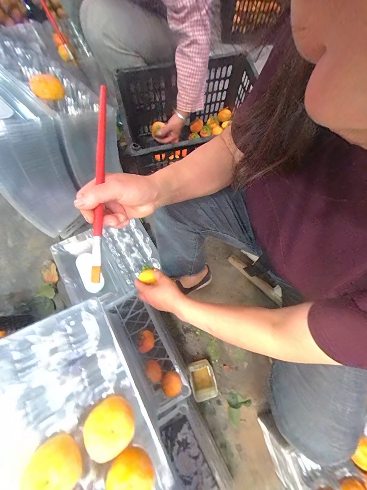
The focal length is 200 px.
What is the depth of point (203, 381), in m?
0.602
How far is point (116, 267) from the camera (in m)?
0.620
